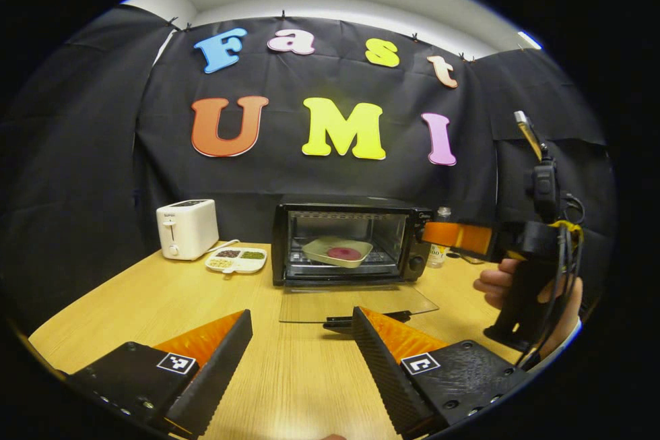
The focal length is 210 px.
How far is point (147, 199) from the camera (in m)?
0.690
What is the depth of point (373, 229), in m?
0.596
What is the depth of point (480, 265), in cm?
49.0
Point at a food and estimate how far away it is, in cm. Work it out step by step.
Position in the image: (339, 252)
Endpoints: (327, 251), (361, 255)
Span in the image = √((361 - 327)² + (255 - 251)²) = 34 px
Real span ≈ 7.7 cm
Distance = focal length · real span / span in the image = 210 · 7.7 / 34 = 47.6 cm
